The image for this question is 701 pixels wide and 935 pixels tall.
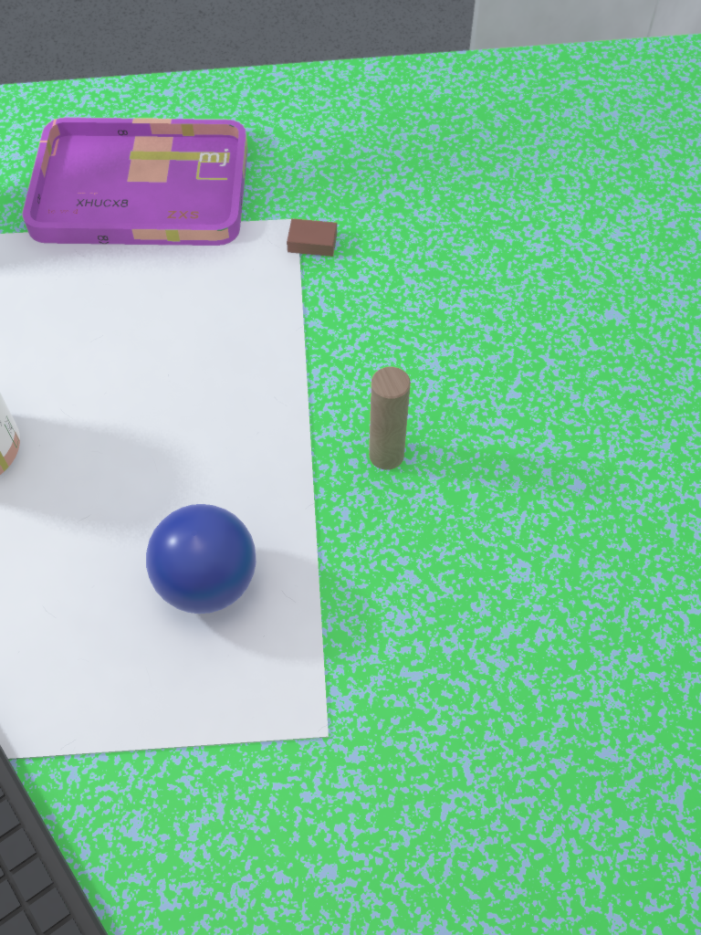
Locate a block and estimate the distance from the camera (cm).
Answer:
(312, 237), 79.7 cm

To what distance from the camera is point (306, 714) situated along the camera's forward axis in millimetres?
616

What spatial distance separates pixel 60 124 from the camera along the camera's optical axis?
2.816 feet

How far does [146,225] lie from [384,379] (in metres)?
0.272

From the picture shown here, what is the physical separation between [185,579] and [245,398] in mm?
177

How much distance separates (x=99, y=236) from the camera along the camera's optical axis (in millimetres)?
802

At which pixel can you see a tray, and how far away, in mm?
(138,182), 841 mm

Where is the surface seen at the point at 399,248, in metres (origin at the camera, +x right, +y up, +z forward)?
(0.038, 0.171, 0.811)

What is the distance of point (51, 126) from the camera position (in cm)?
85.5

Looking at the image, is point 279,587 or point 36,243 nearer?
point 279,587

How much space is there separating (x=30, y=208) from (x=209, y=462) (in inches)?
10.59

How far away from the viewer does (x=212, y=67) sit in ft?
6.560

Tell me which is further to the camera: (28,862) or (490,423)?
(490,423)

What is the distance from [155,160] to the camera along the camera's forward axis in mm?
854

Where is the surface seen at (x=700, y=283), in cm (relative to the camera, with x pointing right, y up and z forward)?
(26.8, 14.1, 79.3)

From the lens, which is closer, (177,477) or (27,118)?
(177,477)

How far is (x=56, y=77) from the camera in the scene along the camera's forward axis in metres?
1.984

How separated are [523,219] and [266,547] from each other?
1.151 feet

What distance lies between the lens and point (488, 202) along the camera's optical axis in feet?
2.747
